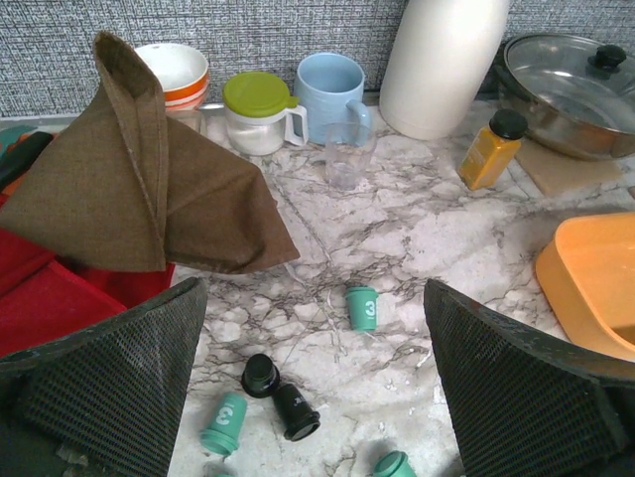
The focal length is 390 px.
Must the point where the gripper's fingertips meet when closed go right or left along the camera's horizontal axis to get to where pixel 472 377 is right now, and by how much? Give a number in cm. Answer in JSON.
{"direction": "right", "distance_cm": 4.7}

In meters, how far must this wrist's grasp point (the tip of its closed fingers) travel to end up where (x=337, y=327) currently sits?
0.28

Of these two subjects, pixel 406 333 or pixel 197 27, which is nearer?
pixel 406 333

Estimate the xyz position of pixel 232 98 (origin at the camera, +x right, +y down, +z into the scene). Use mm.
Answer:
(-105, -175, 480)

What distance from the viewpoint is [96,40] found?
1.190 feet

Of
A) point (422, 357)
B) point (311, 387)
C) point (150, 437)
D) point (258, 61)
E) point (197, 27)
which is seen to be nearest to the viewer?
point (150, 437)

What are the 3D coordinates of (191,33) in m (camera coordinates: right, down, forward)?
(-0.175, -0.289, 0.539)

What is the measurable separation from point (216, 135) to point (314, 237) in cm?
21.1

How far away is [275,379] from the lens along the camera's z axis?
358mm

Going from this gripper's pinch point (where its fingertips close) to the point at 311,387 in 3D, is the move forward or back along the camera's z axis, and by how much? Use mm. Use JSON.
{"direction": "forward", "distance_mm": 230}

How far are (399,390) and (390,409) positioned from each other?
0.02m

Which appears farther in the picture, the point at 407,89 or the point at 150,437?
the point at 407,89

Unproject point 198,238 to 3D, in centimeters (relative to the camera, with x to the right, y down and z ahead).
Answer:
(-13.3, -0.1, 43.7)

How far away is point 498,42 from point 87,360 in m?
0.57

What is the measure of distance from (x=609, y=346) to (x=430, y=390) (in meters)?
0.18

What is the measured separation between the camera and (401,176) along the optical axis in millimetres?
545

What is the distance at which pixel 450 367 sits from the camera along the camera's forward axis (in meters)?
0.12

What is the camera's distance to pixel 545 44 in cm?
64.5

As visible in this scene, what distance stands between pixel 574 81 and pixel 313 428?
70.9 cm

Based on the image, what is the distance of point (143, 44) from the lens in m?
0.53

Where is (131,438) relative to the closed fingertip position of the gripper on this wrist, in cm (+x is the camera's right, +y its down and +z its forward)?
(-3.9, 3.1, -5.6)

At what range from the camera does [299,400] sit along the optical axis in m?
0.35

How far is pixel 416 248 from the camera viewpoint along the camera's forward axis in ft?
1.58

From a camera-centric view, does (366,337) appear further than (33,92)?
No

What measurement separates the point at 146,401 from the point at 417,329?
36.2cm

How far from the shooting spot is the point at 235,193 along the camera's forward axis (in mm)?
458

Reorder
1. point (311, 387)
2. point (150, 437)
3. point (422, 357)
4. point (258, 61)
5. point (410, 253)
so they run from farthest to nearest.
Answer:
point (258, 61) > point (410, 253) > point (422, 357) > point (311, 387) > point (150, 437)
